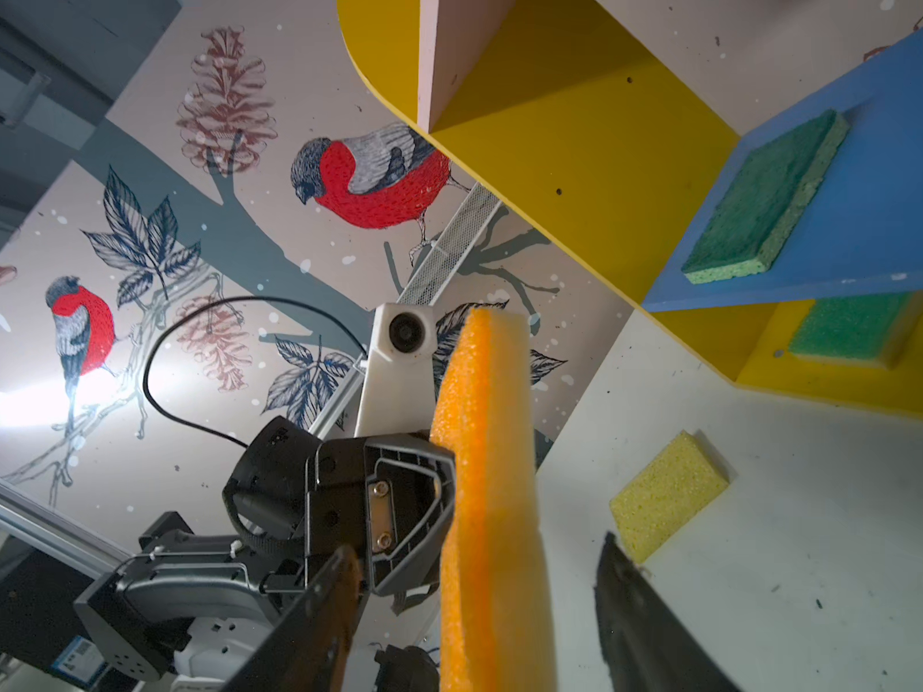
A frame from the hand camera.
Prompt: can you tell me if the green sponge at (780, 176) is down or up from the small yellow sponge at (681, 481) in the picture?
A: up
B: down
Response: A

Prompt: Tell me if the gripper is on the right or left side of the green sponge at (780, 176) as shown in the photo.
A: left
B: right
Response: A

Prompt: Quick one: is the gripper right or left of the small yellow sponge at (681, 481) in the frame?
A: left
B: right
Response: A

